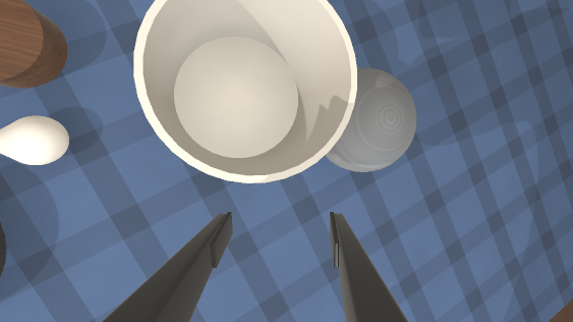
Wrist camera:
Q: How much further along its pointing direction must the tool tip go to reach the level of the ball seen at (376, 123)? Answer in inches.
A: 2.4 in forward.
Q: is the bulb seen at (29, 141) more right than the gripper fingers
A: no
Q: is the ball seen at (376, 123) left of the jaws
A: no
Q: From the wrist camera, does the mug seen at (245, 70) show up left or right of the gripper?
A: The mug seen at (245, 70)? left.
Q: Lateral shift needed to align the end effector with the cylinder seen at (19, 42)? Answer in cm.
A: 13.1 cm left to line up with the cylinder seen at (19, 42).
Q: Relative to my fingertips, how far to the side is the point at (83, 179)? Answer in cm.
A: Something like 12.3 cm left.
